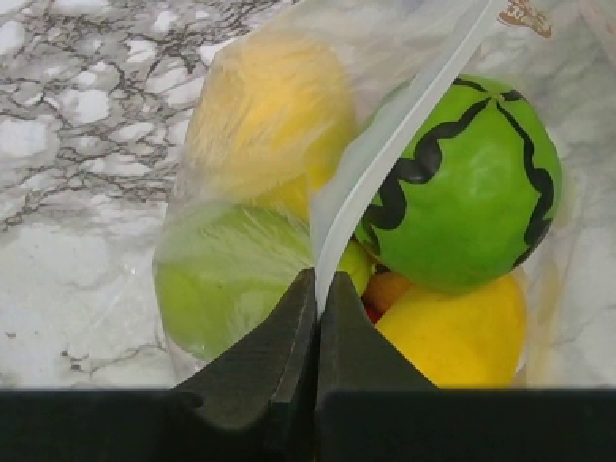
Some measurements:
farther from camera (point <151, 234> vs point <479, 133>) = point <151, 234>
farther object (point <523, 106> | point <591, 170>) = point <591, 170>
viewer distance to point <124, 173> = 373 mm
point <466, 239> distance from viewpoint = 205 mm
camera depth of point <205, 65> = 378 mm
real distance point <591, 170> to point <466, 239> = 191 mm
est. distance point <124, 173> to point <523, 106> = 246 mm
